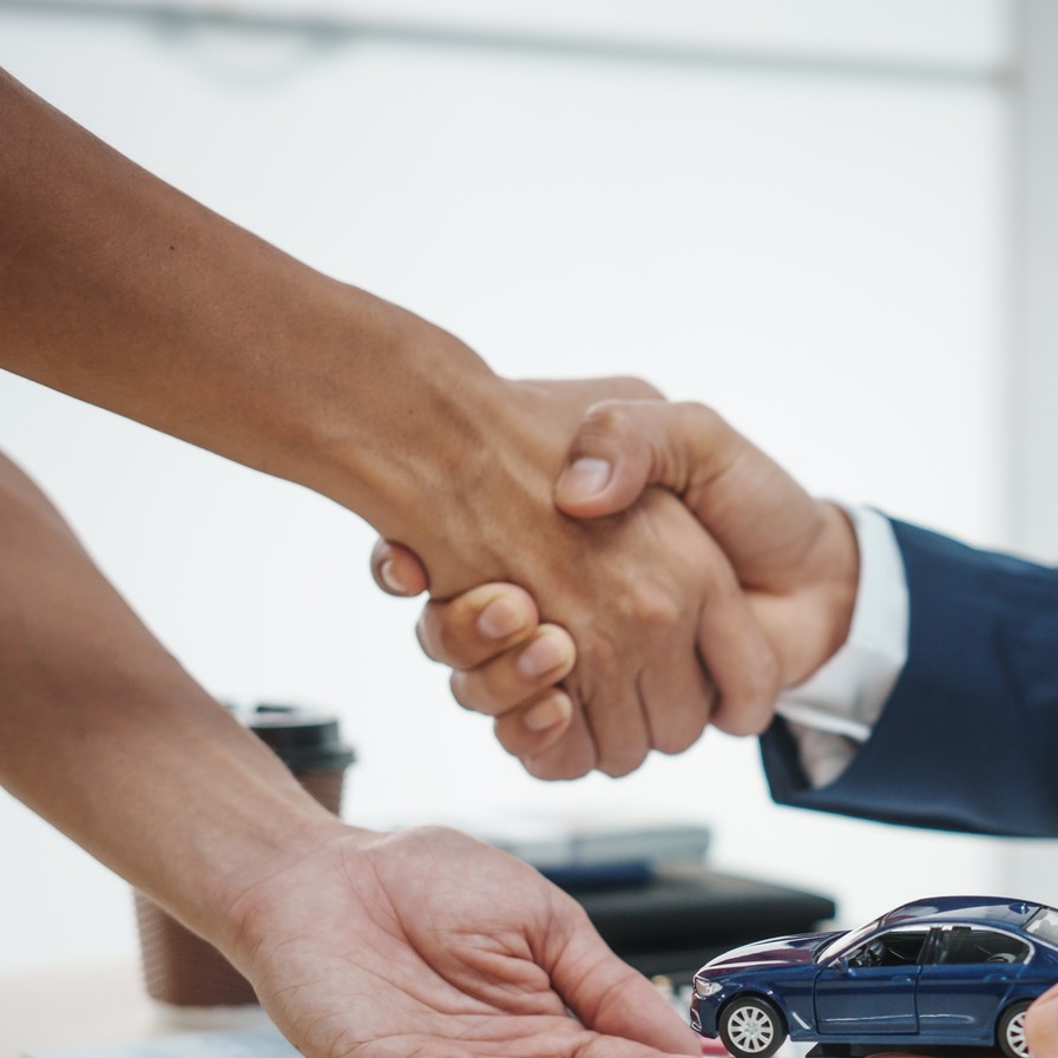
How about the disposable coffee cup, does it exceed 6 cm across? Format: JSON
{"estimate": true}
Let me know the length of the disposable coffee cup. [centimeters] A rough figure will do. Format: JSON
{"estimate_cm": 13}
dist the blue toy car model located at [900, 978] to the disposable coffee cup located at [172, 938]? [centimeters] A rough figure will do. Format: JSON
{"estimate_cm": 39}
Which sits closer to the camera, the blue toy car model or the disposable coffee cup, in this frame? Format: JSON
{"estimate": "blue toy car model"}
